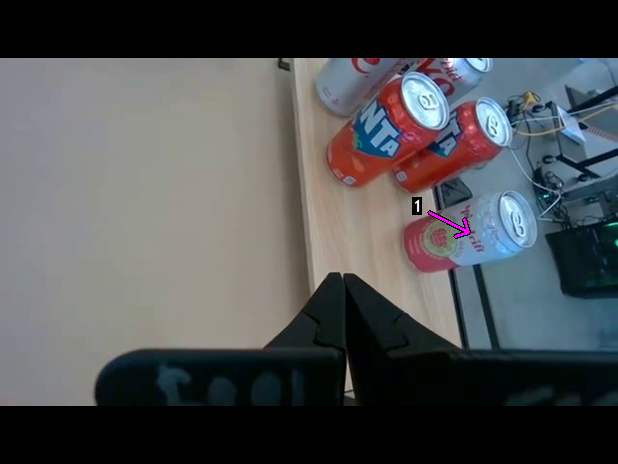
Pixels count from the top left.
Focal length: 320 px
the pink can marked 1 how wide My estimate is 6 cm.
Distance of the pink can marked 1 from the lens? Approximately 29 cm.
